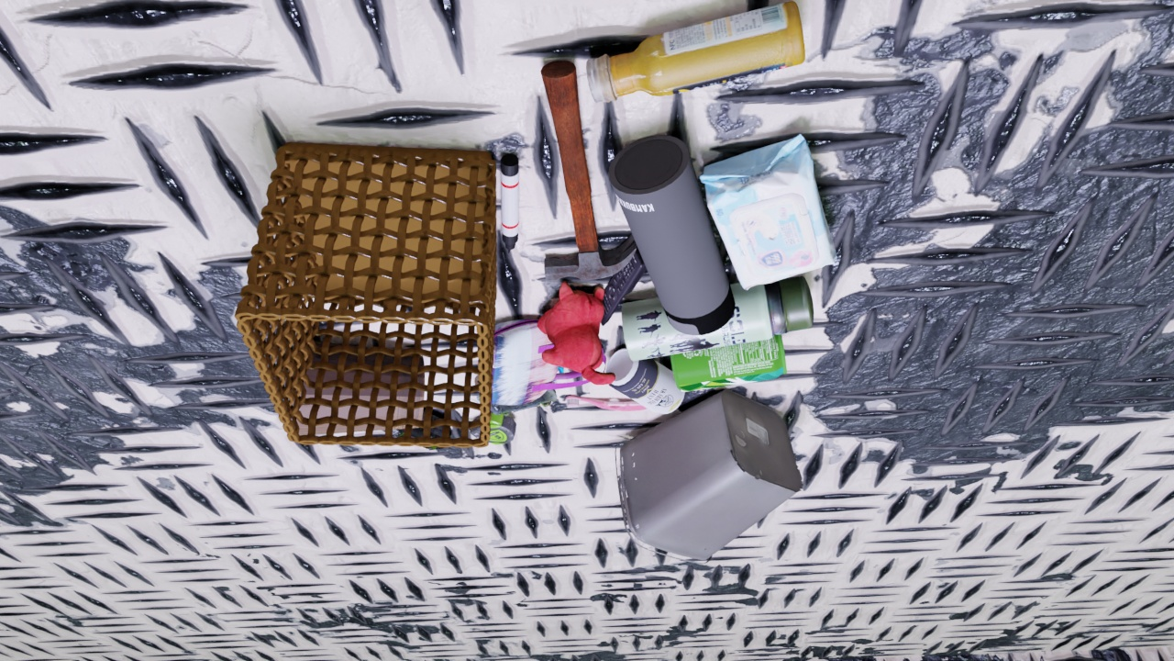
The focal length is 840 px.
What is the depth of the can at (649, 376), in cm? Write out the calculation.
Opposite edges: (608, 358), (682, 402)
Real size across the view ≈ 12.2 cm
Size in the image = √((682 − 608)² + (402 − 358)²) = 86 px
Depth = focal length × real size / size in the image = 840 × 12.2 / 86 = 119.2 cm
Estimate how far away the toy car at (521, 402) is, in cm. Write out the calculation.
Opposite edges: (492, 404), (556, 394)
Real size across the view ≈ 9.6 cm
Size in the image = √((556 − 492)² + (404 − 394)²) = 65 px
Depth = focal length × real size / size in the image = 840 × 9.6 / 65 = 124.1 cm
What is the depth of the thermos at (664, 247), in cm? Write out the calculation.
Opposite edges: (640, 138), (702, 334)
Real size across the view ≈ 22.3 cm
Size in the image = √((702 − 640)² + (334 − 138)²) = 206 px
Depth = focal length × real size / size in the image = 840 × 22.3 / 206 = 90.9 cm
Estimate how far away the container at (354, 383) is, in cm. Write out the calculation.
Opposite edges: (296, 409), (429, 409)
Real size across the view ≈ 18.0 cm
Size in the image = 429 − 296 = 133 px
Depth = focal length × real size / size in the image = 840 × 18.0 / 133 = 113.7 cm
